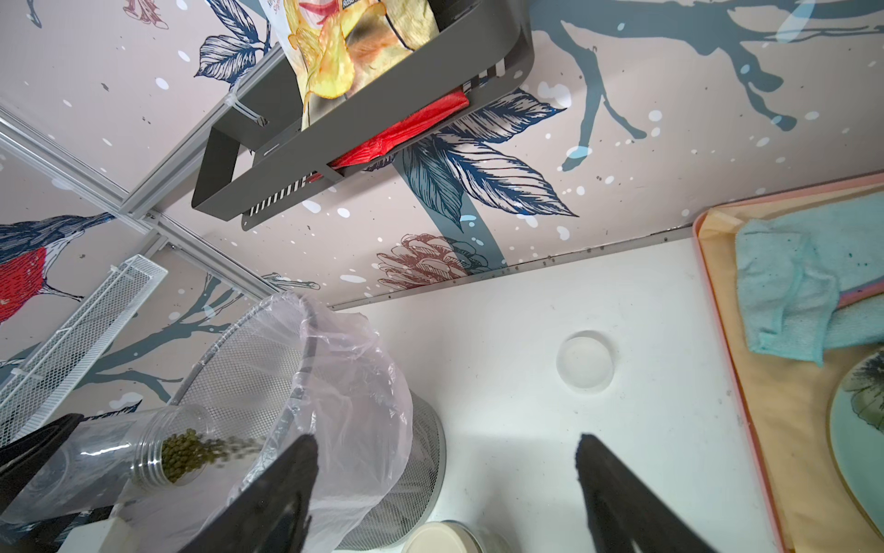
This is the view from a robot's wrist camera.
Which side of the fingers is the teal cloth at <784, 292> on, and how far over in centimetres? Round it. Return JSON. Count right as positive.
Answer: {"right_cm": 35}
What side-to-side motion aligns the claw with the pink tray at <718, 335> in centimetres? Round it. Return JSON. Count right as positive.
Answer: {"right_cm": 31}
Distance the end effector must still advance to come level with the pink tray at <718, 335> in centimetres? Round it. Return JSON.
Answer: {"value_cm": 22}
